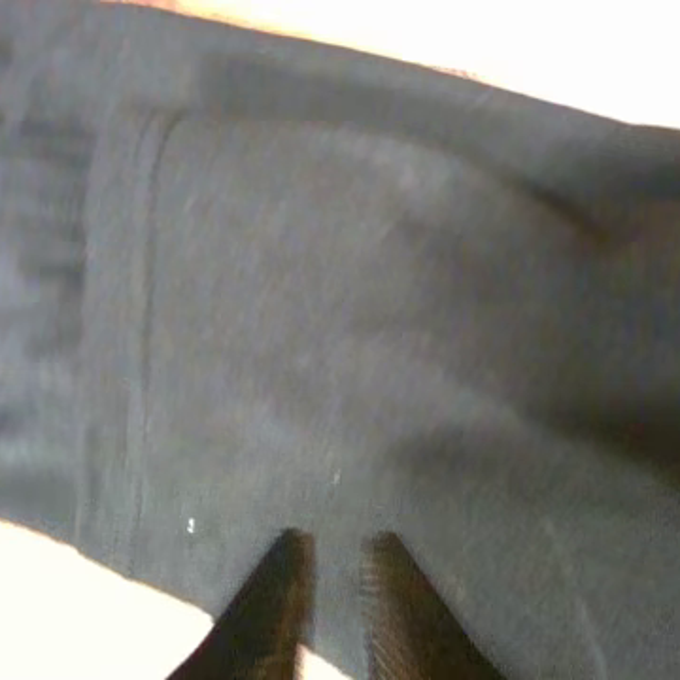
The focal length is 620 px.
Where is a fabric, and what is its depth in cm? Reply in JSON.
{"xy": [348, 299], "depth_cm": 16.1}
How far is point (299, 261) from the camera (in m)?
0.163
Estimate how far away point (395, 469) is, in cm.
16.1
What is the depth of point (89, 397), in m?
0.188
